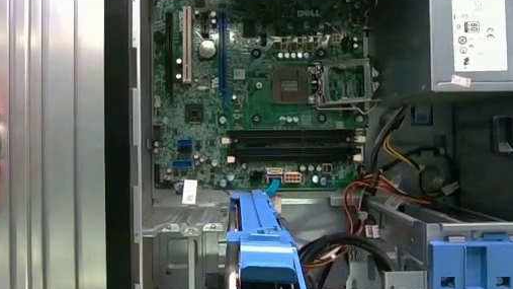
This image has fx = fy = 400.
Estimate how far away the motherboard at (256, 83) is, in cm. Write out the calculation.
Actual span ≈ 24.3 cm
Opposite edges: (154, 83), (372, 85)
Apparent span = √((372 − 154)² + (85 − 83)²) = 218 px
Depth = focal length × actual span ÷ apparent span = 400 × 24.3 ÷ 218 = 44.6 cm
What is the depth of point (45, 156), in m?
0.480
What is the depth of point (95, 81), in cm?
48.0
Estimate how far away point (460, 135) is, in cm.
45.1
